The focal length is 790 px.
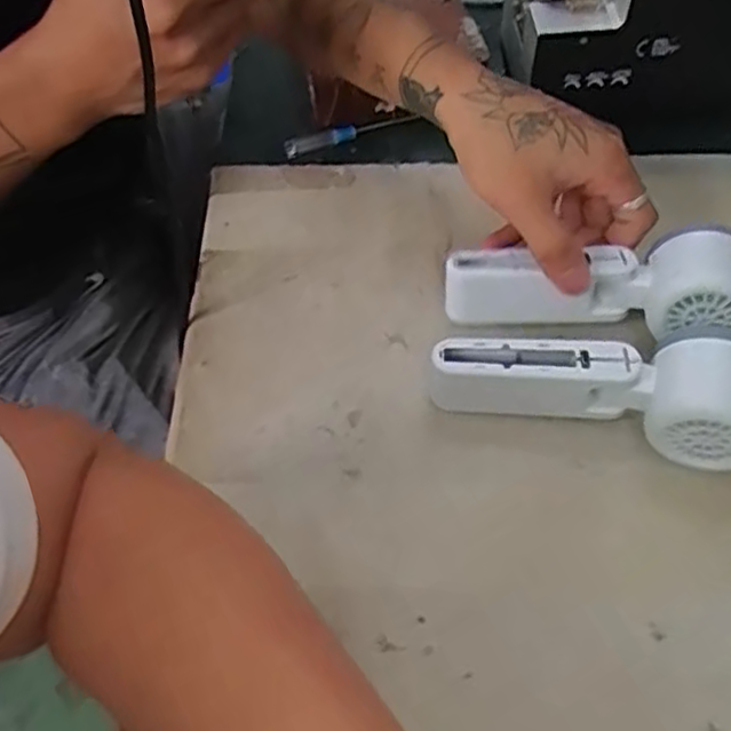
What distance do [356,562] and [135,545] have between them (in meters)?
0.150

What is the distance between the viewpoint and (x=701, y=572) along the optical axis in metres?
0.391

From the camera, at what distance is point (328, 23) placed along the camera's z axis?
1.559 ft

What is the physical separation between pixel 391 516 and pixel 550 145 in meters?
0.212

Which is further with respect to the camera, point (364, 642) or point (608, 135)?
point (608, 135)

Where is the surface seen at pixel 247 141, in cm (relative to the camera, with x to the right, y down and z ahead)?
(-9.3, -17.6, 60.1)

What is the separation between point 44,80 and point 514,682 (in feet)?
1.220

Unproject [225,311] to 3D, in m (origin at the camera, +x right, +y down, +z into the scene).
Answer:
(-0.087, -0.034, 0.481)

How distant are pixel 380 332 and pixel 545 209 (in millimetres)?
116

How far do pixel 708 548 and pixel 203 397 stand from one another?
0.268m

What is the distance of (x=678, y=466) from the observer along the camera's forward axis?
1.376 feet

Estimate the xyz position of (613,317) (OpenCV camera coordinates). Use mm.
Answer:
(140, -28, 454)

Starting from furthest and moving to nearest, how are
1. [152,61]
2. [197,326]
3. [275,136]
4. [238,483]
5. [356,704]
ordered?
[275,136] → [197,326] → [238,483] → [152,61] → [356,704]

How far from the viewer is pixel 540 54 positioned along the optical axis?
1.715ft

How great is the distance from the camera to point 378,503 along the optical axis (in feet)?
1.336

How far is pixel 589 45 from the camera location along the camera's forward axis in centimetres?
51.2

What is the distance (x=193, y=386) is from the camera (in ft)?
1.461

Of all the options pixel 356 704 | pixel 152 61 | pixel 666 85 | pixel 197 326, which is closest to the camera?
pixel 356 704

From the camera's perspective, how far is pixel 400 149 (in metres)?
0.563

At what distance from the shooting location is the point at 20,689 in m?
1.029

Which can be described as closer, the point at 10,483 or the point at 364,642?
the point at 10,483

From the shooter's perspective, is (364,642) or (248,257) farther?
(248,257)

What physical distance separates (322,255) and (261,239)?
43mm
